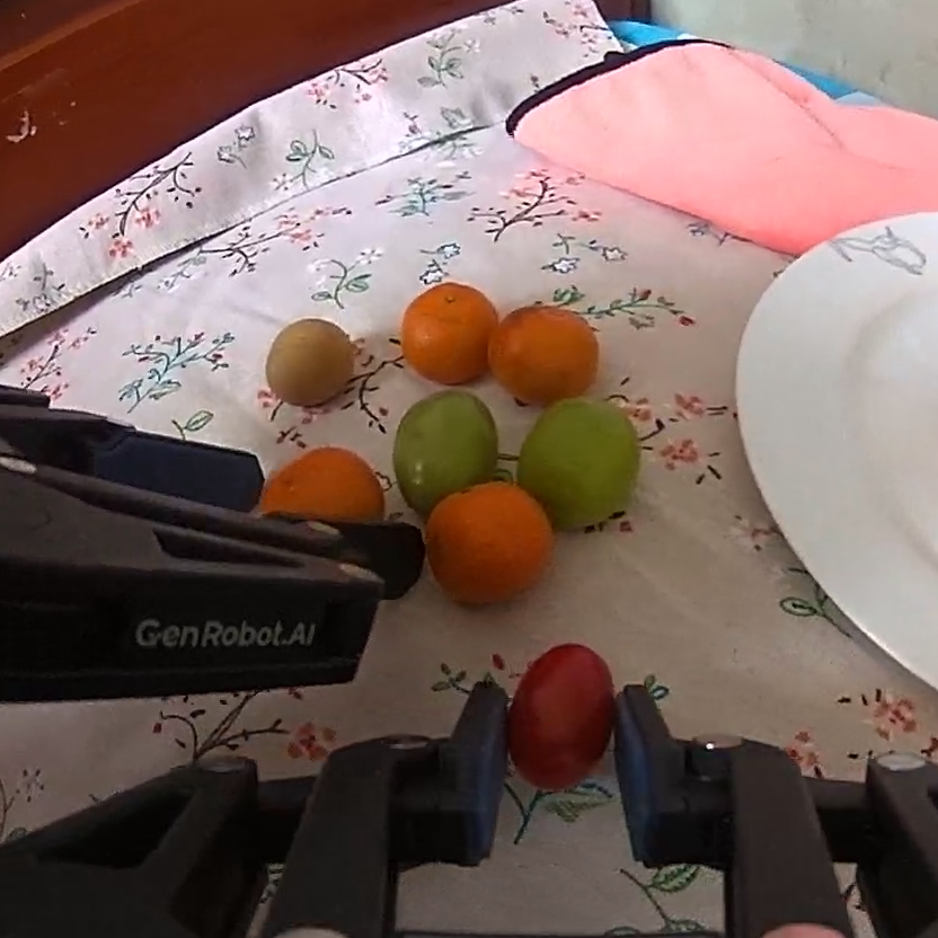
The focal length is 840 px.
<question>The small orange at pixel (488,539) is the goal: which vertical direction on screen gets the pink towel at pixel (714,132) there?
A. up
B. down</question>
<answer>B</answer>
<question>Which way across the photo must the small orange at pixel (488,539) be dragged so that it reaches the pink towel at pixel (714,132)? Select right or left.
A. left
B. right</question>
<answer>B</answer>
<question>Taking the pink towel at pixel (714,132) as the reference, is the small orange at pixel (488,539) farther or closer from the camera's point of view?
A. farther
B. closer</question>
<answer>B</answer>
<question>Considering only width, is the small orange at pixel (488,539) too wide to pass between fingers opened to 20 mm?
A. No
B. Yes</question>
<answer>B</answer>
